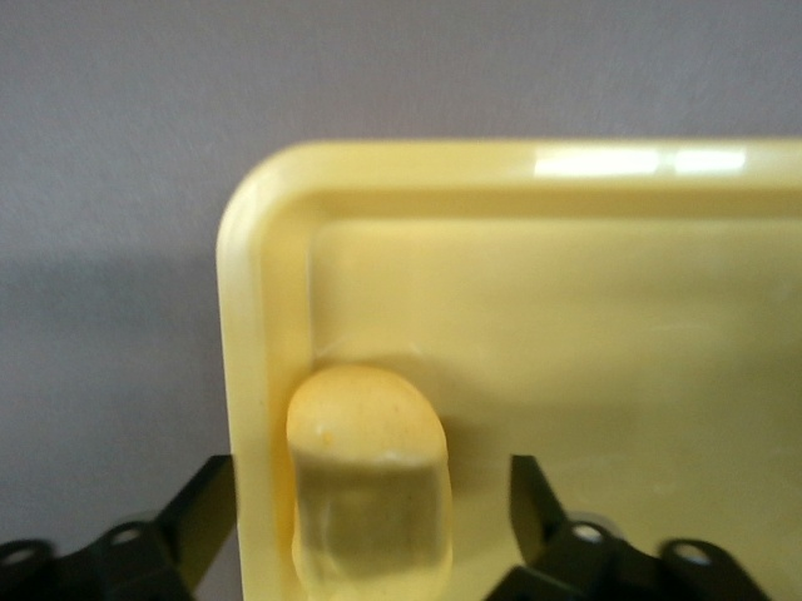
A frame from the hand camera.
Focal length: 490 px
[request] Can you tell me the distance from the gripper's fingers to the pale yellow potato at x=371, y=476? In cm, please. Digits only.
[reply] 0.6
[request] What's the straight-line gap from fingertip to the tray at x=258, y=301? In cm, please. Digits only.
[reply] 7.9
